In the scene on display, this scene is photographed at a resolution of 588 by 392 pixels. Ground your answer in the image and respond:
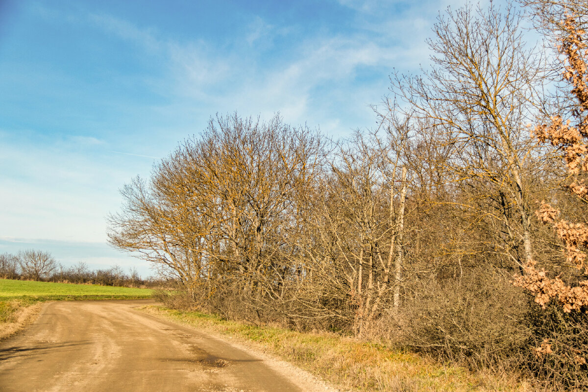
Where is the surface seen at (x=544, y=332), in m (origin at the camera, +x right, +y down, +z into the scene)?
(4.96, 2.71, 7.09)

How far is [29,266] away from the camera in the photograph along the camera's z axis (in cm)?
6825

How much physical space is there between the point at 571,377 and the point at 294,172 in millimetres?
16368

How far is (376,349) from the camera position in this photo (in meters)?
10.3

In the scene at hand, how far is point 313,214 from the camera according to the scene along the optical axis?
49.4 feet

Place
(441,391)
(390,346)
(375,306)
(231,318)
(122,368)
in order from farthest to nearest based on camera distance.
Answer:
(231,318) > (375,306) > (390,346) > (122,368) > (441,391)

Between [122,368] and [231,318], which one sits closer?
[122,368]

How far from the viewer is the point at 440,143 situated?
11211mm

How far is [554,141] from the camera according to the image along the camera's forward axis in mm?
5762

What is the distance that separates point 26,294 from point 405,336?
1485 inches

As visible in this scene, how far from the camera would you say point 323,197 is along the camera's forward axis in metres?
15.0

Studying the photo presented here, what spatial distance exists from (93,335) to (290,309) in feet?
23.5

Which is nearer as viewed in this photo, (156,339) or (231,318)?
(156,339)

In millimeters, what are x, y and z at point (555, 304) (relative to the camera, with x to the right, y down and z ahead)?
(4927, 2036, 6746)

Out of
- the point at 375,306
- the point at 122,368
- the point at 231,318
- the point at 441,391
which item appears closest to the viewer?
the point at 441,391

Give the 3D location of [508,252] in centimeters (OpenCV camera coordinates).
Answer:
(612, 161, 1019)

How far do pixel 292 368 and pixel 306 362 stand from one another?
1.58 feet

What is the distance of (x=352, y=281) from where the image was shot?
13422 mm

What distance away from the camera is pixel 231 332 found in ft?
45.5

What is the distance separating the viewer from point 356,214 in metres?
13.4

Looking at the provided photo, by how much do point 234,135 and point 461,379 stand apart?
17.5 meters

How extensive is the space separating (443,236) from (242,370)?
9.16m

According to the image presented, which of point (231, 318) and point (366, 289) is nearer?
point (366, 289)
